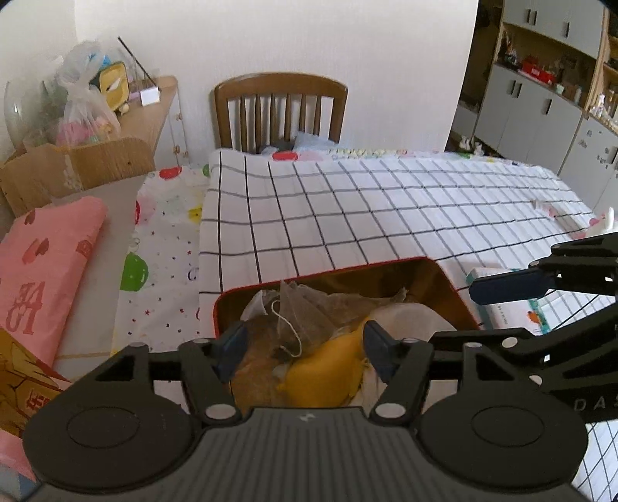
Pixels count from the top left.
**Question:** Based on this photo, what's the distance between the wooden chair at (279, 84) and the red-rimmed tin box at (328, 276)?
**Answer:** About 87.3 cm.

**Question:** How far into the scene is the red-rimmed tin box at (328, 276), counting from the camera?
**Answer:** About 21.6 cm.

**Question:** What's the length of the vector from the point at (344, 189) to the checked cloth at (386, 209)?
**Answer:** About 6.6 cm.

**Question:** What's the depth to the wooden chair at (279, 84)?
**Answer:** About 84.7 cm.

